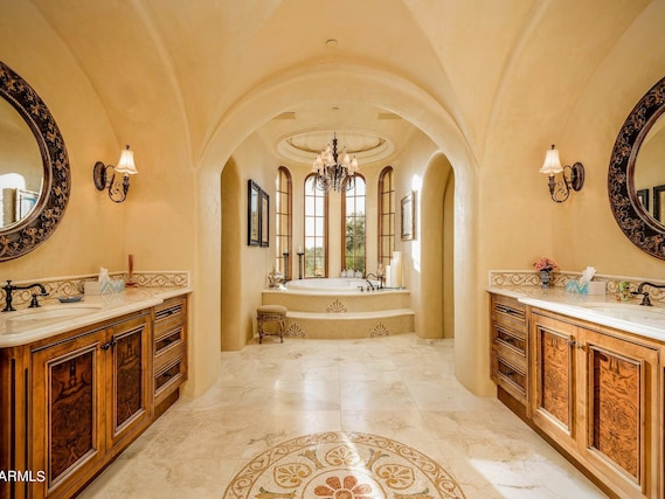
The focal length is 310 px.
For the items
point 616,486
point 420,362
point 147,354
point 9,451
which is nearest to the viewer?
point 9,451

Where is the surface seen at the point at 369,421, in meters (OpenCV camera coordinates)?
(0.29, 1.32, 2.36)

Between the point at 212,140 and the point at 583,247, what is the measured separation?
330 centimetres

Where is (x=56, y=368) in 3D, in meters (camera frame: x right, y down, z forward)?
(-1.28, 0.55, 1.44)

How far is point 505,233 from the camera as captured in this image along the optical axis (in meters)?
2.81

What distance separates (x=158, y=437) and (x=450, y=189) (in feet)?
14.8

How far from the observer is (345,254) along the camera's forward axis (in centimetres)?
717

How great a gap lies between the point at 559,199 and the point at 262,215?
392 centimetres

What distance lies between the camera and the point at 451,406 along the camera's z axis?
261 cm

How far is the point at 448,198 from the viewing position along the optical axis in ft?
15.3

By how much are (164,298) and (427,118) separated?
9.34 feet

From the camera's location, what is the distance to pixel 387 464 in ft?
6.14

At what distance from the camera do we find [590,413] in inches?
65.7

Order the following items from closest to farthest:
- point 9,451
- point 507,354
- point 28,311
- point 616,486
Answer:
point 9,451 → point 616,486 → point 28,311 → point 507,354

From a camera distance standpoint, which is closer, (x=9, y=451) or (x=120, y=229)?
(x=9, y=451)

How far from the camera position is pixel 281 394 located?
2841mm

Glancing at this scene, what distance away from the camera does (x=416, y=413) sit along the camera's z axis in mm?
2482

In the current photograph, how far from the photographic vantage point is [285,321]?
4731 mm

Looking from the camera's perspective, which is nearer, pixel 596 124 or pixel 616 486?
pixel 616 486

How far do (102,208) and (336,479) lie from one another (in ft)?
8.73

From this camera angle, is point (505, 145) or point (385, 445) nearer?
point (385, 445)

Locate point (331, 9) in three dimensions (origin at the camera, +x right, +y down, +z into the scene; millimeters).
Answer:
(-7, -1758, 2261)

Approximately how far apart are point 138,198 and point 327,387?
2.50m
